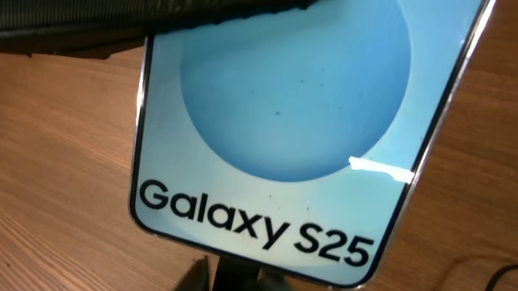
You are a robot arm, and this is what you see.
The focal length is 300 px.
depth at the phone located at (294,97)	6.9 centimetres
left-right and up-down from the gripper axis to the phone located at (294,97)	1.4 centimetres to the right and 5.6 centimetres up
